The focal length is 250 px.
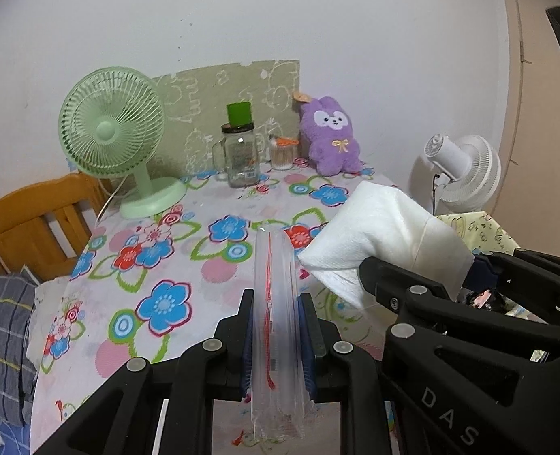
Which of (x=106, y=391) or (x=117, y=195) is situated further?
(x=117, y=195)

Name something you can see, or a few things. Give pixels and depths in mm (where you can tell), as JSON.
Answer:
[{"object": "green desk fan", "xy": [118, 137], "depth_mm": 339}, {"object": "glass mug jar", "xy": [240, 159]}, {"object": "purple plush rabbit", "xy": [331, 137], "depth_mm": 555}, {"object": "clear plastic zip bag", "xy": [275, 308]}]

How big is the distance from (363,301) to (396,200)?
57 mm

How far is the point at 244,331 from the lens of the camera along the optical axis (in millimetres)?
82

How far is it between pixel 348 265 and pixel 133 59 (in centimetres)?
65.2

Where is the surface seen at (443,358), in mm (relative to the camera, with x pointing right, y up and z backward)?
(44, -34, -49)

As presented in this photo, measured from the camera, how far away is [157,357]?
23.1cm

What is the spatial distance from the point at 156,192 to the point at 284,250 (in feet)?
1.63

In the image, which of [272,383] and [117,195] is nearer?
[272,383]

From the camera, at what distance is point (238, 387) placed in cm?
6.3

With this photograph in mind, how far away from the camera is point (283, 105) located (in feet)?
1.98

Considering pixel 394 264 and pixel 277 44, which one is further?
pixel 277 44

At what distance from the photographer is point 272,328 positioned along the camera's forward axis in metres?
0.09

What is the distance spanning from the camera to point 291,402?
7.7 cm

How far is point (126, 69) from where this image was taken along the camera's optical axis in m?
0.29

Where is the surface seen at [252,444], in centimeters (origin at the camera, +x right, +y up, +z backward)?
(-2.3, -19.3, -15.8)

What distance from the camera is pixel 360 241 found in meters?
0.12

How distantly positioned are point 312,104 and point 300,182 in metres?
0.22
